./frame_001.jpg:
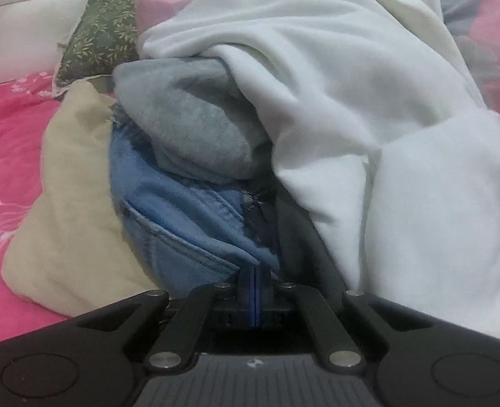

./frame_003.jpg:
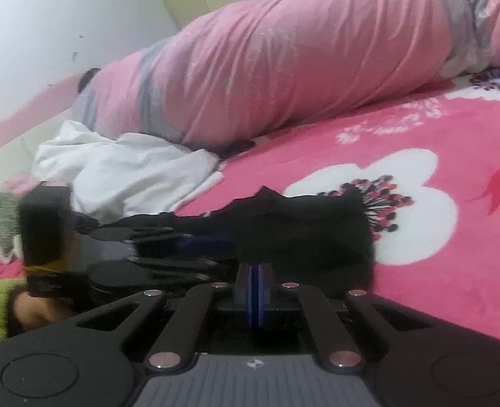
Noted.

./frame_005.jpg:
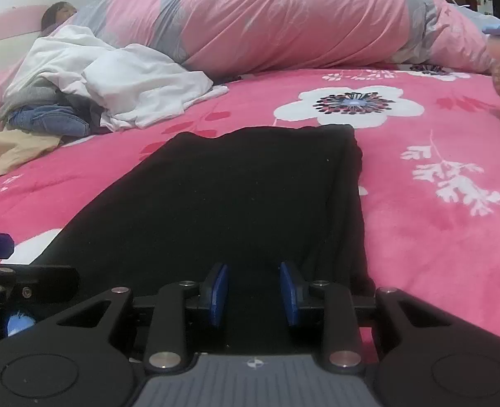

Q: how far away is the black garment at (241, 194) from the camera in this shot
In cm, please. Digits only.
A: 23.0
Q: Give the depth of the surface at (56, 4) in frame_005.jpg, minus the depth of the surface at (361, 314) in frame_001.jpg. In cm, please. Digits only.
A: 99.0
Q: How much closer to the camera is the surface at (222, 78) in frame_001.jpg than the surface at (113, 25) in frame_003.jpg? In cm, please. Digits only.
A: 148.4
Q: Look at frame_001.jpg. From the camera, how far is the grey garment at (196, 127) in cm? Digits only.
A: 15.1
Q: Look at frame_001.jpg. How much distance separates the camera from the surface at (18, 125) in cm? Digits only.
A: 35.9
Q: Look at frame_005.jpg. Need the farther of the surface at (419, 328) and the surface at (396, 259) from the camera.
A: surface at (396, 259)
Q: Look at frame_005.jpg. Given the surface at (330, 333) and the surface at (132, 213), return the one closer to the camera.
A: surface at (330, 333)
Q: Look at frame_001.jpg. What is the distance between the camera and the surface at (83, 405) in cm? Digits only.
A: 3.8
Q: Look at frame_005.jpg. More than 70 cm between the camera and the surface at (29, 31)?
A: yes
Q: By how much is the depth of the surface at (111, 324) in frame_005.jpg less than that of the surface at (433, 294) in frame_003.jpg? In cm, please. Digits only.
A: 10.7
